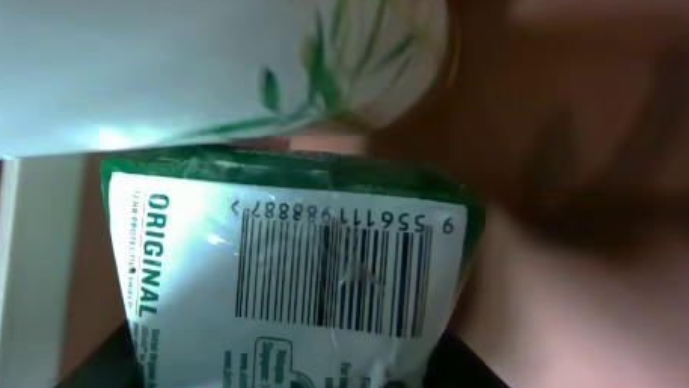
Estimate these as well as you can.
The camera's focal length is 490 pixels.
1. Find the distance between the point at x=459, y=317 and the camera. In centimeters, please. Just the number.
13.8
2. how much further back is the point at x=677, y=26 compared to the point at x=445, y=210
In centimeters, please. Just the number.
4.8
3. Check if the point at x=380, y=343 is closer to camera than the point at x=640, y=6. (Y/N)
Y
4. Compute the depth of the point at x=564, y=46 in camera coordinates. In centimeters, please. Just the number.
12.2
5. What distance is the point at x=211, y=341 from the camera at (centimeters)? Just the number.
6.8
